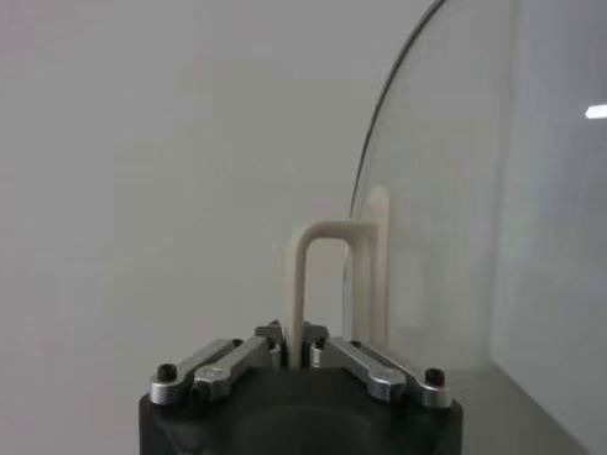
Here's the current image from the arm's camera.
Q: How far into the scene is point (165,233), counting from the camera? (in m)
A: Somewhere near 0.598 m.
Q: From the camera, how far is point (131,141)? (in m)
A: Estimated at 0.581 m.
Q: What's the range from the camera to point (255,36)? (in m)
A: 0.557 m or so.
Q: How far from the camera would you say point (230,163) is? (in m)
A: Depth: 0.582 m.
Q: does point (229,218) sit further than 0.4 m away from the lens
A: yes
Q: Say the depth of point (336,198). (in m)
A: The camera is 0.585 m from point (336,198).
